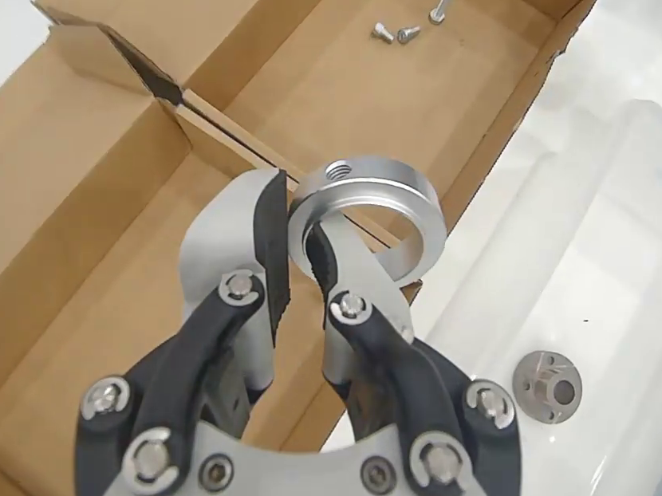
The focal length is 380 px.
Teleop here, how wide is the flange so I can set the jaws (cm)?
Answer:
4.9 centimetres
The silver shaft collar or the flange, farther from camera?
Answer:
the flange
